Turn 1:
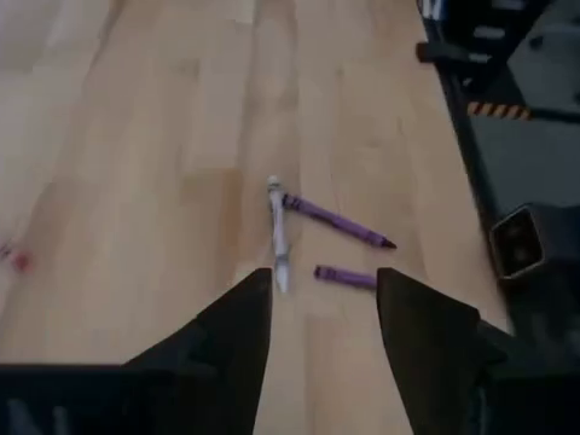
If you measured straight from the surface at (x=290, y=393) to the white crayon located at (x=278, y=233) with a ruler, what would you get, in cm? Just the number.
10.8
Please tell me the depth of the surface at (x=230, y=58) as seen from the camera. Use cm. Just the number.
37.4
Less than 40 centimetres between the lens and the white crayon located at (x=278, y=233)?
yes
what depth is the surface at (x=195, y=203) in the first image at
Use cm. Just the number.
29.0
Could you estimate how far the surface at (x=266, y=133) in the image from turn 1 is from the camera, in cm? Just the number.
33.3
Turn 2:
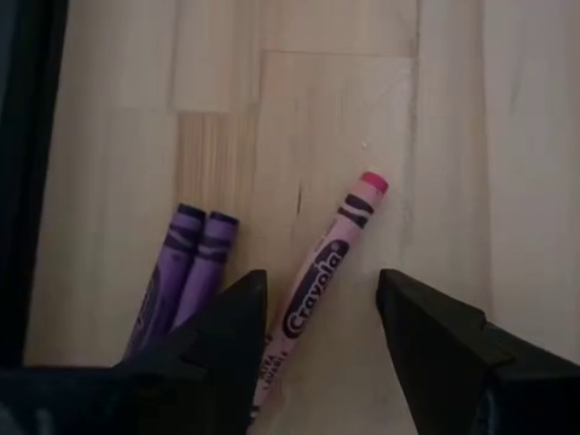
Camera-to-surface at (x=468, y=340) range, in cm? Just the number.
6.5
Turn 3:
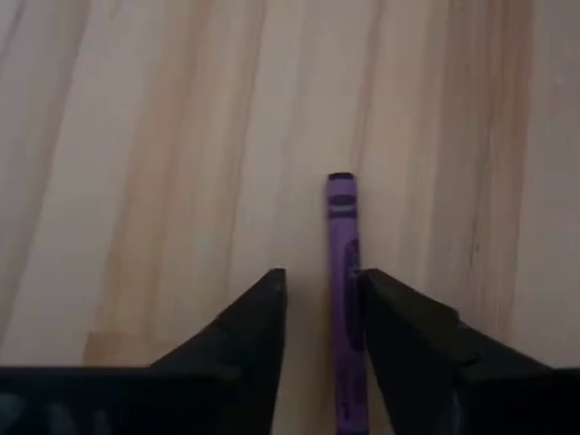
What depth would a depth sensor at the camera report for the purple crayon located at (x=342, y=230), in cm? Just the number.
10.1
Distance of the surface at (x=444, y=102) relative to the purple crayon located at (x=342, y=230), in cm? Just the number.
4.8
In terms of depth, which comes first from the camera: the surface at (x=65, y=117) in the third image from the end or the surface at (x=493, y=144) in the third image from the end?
surface at (x=65, y=117) in the third image from the end
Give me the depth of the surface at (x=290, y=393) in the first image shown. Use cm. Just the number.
23.2
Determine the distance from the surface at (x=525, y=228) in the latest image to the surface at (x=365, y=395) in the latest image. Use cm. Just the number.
6.1
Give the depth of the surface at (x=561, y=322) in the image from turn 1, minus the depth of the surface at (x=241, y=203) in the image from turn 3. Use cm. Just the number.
15.3
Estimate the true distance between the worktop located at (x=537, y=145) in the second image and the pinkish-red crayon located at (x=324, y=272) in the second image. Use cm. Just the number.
7.0
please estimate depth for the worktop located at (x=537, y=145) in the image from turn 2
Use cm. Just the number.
10.8
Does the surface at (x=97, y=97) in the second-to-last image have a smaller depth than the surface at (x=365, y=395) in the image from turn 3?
no
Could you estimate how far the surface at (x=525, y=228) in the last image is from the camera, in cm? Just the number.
10.4
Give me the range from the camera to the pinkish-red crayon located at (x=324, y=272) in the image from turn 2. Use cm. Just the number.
9.9
